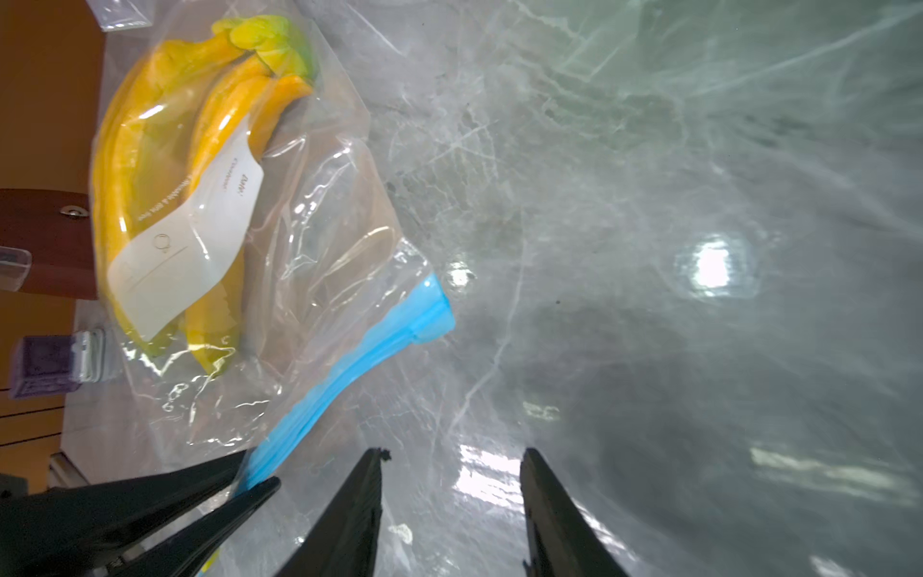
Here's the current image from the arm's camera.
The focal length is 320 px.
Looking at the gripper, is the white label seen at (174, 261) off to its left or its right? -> left
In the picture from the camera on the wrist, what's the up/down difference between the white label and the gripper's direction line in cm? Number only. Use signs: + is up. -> +1.6
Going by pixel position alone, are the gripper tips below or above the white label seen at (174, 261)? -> below
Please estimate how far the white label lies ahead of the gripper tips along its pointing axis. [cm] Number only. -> 10.5
